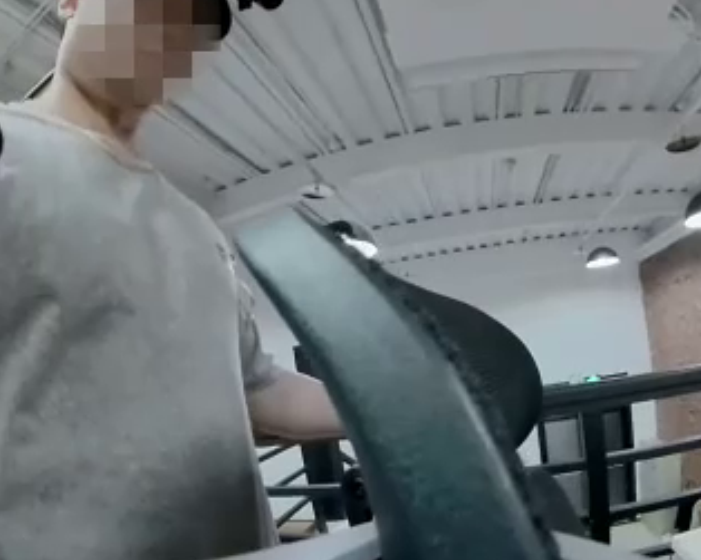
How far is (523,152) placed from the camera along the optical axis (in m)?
2.515

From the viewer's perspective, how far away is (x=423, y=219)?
4.573 m

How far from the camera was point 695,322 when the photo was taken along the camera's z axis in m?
3.107

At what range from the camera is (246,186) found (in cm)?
337.1

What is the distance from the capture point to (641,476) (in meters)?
3.909

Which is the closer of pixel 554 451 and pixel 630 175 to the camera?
pixel 630 175

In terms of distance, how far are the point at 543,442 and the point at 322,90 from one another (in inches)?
247.10

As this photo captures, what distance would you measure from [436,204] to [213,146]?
2538 mm

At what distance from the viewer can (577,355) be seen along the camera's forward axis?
4.630m

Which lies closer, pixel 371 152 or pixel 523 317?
pixel 371 152

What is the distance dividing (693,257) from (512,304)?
289.6 cm

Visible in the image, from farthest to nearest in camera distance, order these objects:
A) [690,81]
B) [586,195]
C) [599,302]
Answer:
[599,302] → [586,195] → [690,81]

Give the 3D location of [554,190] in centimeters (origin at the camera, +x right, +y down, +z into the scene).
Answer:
(240.8, -121.7, 370.4)

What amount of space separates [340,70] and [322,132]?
2.159ft

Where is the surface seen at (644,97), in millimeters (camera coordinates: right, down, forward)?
(2135, -1626, 1971)

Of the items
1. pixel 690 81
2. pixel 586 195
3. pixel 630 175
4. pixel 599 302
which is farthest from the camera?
pixel 599 302

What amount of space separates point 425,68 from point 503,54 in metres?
0.423

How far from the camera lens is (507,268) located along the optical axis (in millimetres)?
5257

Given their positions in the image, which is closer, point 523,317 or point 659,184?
point 659,184

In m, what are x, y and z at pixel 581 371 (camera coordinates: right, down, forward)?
(3.776, 1.410, 4.565)

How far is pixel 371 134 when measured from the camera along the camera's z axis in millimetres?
2842

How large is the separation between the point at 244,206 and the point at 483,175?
2.406m

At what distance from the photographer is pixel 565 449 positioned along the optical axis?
4.912 m
